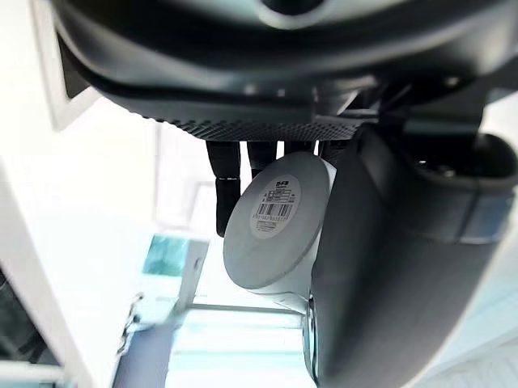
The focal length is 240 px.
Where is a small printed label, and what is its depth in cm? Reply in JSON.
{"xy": [276, 206], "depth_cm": 10.5}
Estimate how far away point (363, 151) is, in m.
0.047
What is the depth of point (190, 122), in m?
0.066
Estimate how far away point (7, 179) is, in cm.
19.9
